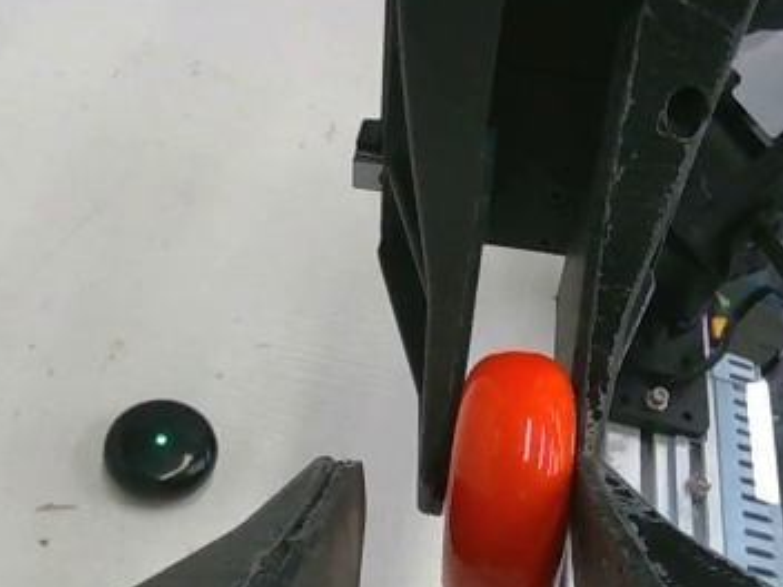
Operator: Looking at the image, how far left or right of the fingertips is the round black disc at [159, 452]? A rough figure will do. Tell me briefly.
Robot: Estimate: 136 mm to the left.
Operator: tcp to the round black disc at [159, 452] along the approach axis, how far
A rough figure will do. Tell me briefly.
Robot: 135 mm more.
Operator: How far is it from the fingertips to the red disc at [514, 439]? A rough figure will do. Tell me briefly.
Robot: I estimate 14 mm.
